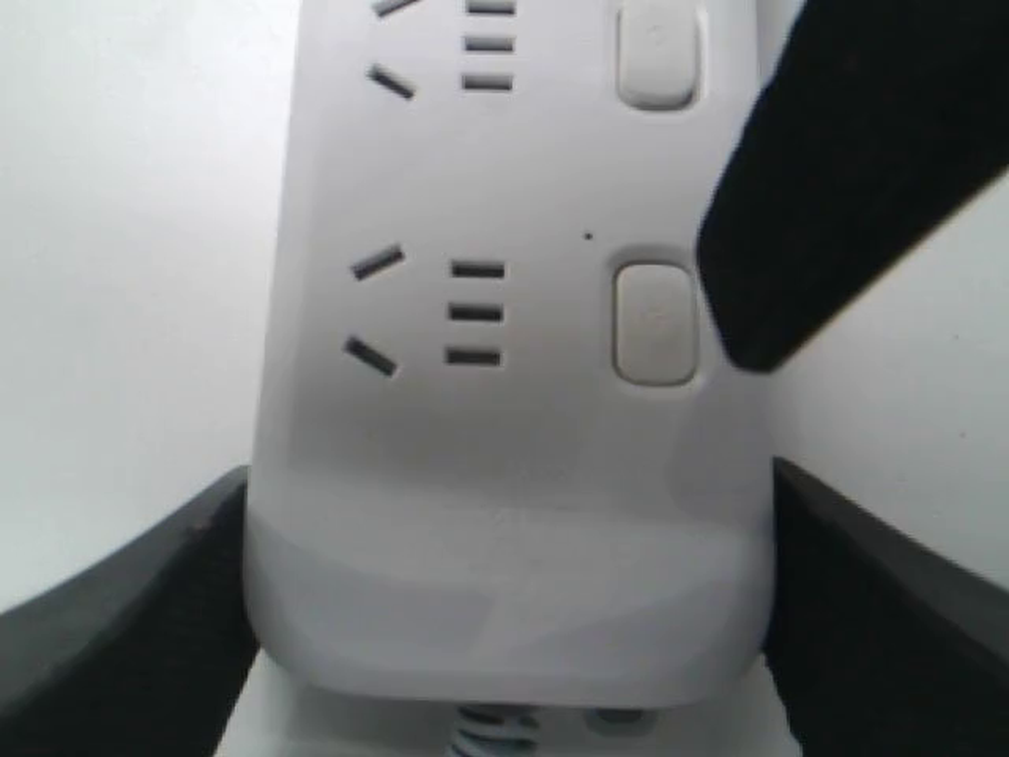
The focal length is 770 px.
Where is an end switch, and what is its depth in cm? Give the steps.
Position in the image: (656, 325)
Endpoints: (655, 264), (655, 385)
Span in the image = 385 - 264 = 121 px
Physical span ≈ 1.7 cm
Depth = focal length × physical span / span in the image = 770 × 1.7 / 121 = 10.8 cm
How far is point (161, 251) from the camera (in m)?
0.145
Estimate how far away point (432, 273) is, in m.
0.103
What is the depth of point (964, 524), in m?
0.131
